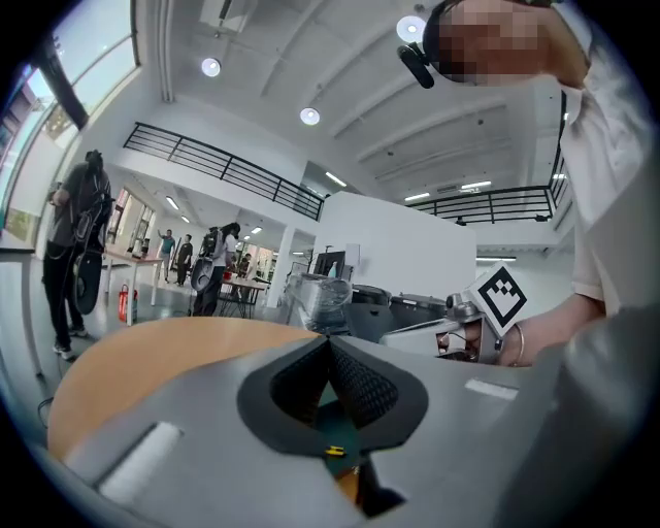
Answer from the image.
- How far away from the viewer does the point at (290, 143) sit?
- Roughly 417.2 centimeters
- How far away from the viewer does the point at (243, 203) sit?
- Roughly 347.2 centimeters
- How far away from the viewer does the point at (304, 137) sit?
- Roughly 441.2 centimeters
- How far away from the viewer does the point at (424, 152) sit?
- Roughly 443.2 centimeters
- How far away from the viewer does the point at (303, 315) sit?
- Roughly 131.1 centimeters
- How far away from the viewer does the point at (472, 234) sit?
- Roughly 162.8 centimeters
